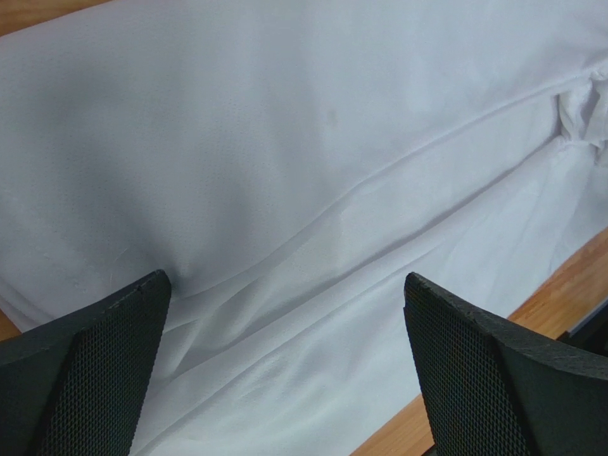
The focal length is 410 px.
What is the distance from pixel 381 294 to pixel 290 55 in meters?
0.13

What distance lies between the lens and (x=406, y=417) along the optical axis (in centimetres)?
27.2

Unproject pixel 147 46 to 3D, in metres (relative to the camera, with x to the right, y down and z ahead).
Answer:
(-0.051, -0.059, 0.132)

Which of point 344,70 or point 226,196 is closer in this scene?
point 226,196

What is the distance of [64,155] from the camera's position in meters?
0.12

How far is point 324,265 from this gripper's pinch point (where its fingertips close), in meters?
0.05

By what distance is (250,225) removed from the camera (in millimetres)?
169

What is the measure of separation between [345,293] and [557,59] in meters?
0.22

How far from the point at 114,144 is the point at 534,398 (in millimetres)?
131

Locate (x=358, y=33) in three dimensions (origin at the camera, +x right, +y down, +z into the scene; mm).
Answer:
(23, -85, 181)

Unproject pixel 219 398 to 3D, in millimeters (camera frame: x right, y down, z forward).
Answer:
(-37, 75, 178)

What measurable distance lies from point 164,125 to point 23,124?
0.04m

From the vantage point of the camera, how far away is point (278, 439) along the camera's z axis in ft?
0.68

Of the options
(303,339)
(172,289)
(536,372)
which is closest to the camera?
(536,372)

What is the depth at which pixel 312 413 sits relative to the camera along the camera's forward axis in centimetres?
21.6

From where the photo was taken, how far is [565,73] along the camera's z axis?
29.2 centimetres

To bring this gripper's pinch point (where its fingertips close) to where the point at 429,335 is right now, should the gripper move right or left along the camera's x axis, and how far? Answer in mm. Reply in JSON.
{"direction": "right", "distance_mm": 44}

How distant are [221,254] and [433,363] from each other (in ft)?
0.29

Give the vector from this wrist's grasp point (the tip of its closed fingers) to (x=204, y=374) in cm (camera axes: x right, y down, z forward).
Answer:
(-3.5, 4.2, 2.2)

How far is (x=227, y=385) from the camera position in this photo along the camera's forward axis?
0.18m

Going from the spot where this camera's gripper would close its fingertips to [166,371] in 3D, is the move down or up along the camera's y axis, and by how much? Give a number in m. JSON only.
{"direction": "down", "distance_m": 0.037}

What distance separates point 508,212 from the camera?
292 millimetres

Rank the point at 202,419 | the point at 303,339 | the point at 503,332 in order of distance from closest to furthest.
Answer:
the point at 503,332 → the point at 202,419 → the point at 303,339

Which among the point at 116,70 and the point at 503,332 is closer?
the point at 503,332

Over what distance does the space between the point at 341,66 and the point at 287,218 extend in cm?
7.0

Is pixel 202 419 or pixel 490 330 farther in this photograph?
pixel 202 419

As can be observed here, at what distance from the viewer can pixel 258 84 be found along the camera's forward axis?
159 millimetres
